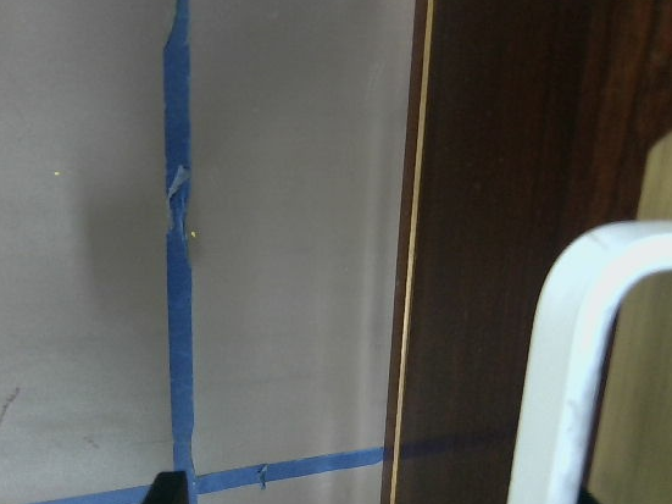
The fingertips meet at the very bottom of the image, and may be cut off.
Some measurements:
[request] How far is it from the fingertips to the handle seen at (566, 386)? Round it.
[reply] 6 cm
